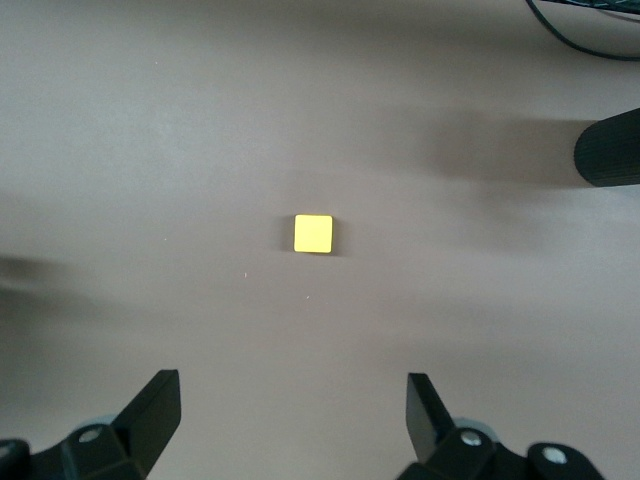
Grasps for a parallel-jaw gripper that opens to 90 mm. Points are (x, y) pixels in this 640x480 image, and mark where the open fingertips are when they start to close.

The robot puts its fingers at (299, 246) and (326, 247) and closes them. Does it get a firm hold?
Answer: No

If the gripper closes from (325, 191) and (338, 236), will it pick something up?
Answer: No

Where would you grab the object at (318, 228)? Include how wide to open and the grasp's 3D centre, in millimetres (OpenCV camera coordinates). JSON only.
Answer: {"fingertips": [[289, 231], [337, 232]], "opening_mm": 69, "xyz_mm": [-12, -13, 551]}

